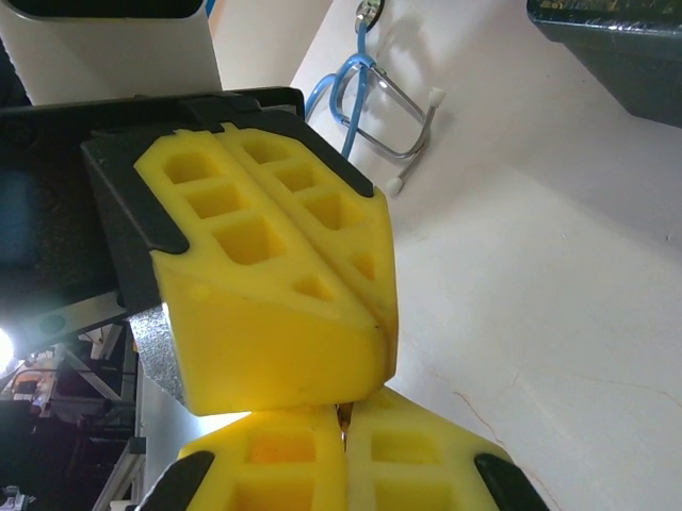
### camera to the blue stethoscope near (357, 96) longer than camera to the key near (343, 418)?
yes

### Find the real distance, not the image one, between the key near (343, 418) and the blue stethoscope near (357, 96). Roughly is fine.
37 cm

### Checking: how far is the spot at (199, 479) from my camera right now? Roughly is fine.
6 cm

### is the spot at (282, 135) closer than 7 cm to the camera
no

